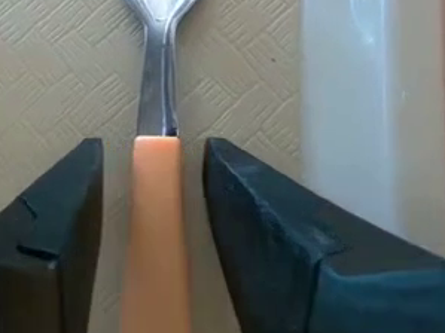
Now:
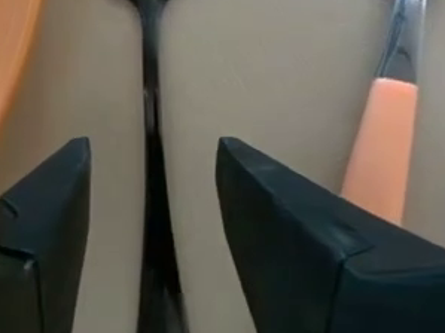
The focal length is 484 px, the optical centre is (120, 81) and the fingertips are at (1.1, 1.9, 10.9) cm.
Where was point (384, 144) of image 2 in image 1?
[153, 209]
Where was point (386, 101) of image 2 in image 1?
[148, 162]
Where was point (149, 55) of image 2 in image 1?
out of view
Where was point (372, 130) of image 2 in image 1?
[140, 195]
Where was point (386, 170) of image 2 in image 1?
[159, 240]
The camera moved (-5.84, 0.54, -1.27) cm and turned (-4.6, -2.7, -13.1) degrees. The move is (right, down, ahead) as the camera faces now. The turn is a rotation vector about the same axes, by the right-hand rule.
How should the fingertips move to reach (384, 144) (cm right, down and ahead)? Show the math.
Same point in image 1: (153, 209)
Lens distortion: small
Corrected for the turn = (153, 209) rotated by (4.6, 2.7, 13.1) degrees = (150, 175)
Disparity in x = 150 − 384 = -234 px
Pixels from centre = 150 − 120 = 30 px
Depth = (focal length × move right − pixels from centre × move ahead) / disparity = (484 × (-5.84) − 30 × (-1.27)) / (-234) = (-2826.56 − (-38.1)) / (-234) = -2788.46 / (-234) = 11.9 cm
Right of the camera = (x − centre x) × depth / focal length = (384 − 120) × 11.9 / 484 = 6.5 cm
Down from the camera = (y − centre y) × depth / focal length = (144 − 81) × 11.9 / 484 = 1.5 cm
Offset = (right, down, depth) − fingertips = (6.5, 1.5, 11.9) − (1.1, 1.9, 10.9) = (5.4, -0.4, 1.0) cm
Between the fingers? no
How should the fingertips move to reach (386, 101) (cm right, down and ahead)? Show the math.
Same point in image 1: (148, 162)
Lens distortion: small
Corrected for the turn = (148, 162) rotated by (4.6, 2.7, 13.1) degrees = (156, 130)
Disparity in x = 156 − 386 = -230 px
Pixels from centre = 156 − 120 = 36 px
Depth = (focal length × move right − pixels from centre × move ahead) / disparity = (484 × (-5.84) − 36 × (-1.27)) / (-230) = (-2826.56 − (-45.72)) / (-230) = -2780.84 / (-230) = 12.1 cm
Right of the camera = (x − centre x) × depth / focal length = (386 − 120) × 12.1 / 484 = 6.6 cm
Down from the camera = (y − centre y) × depth / focal length = (101 − 81) × 12.1 / 484 = 0.5 cm
Offset = (right, down, depth) − fingertips = (6.6, 0.5, 12.1) − (1.1, 1.9, 10.9) = (5.5, -1.4, 1.2) cm
Between the fingers? no
